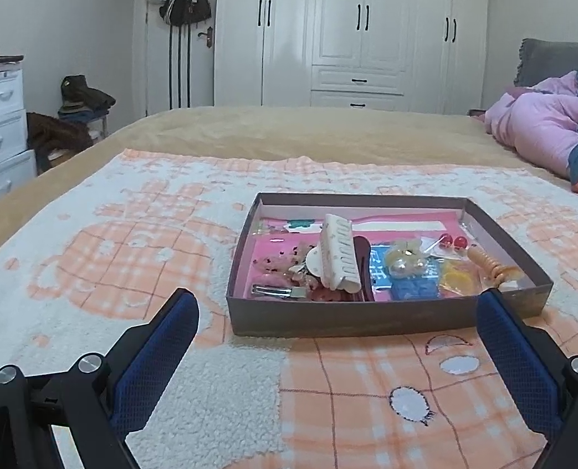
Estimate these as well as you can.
(1) depth of the peach-and-white plaid blanket at <390, 411>
a) 20.0 cm
b) 36.4 cm
Solution: a
(2) does the shallow brown box at <379, 324> sit further than 60 cm away from the lens
a) No
b) Yes
Solution: a
(3) Guess how far the blue packet at <410, 288> is from the lens.
a) 117.9 cm
b) 31.4 cm
c) 60.9 cm
Solution: b
(4) Compute the depth of the white wardrobe at <352, 13> in camera coordinates.
a) 106.5 cm
b) 229.1 cm
Solution: b
(5) The peach-and-white plaid blanket at <390, 411> is how far from the blue packet at <410, 288>?
a) 14.3 cm
b) 7.0 cm
Solution: a
(6) Compared with the spot at <286, 20>, is the spot at <528, 346> farther from the camera?
a) No
b) Yes
Solution: a
(7) What is the depth value of the spot at <218, 239>?
a) 20.8 cm
b) 41.3 cm
Solution: b
(8) How far from the camera would you say the spot at <561, 192> is?
a) 17.4 cm
b) 31.5 cm
c) 9.7 cm
d) 56.8 cm
Solution: d
